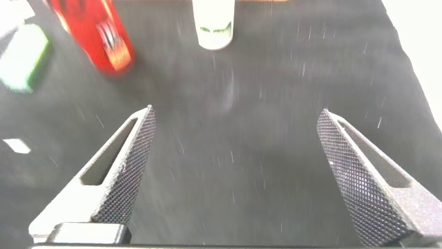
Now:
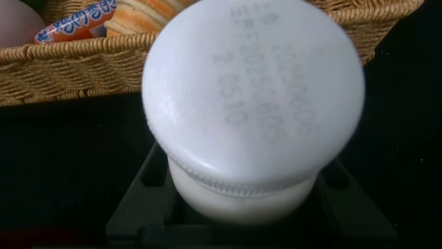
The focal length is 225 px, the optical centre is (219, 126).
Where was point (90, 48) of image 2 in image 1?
out of view
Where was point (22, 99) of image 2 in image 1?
out of view
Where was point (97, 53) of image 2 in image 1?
out of view
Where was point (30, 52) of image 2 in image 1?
out of view
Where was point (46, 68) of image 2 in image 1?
out of view
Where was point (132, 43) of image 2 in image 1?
out of view
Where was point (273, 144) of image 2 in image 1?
out of view
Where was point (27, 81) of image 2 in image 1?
out of view
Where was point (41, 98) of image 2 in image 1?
out of view
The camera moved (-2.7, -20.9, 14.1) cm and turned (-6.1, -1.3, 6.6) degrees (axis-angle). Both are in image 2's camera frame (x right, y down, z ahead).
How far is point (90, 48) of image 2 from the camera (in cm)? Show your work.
Match in image 1: out of view, so can't triangulate
Estimated depth ≈ 15.0 cm
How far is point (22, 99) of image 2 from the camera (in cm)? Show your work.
Match in image 1: out of view, so can't triangulate
Estimated depth ≈ 21.1 cm
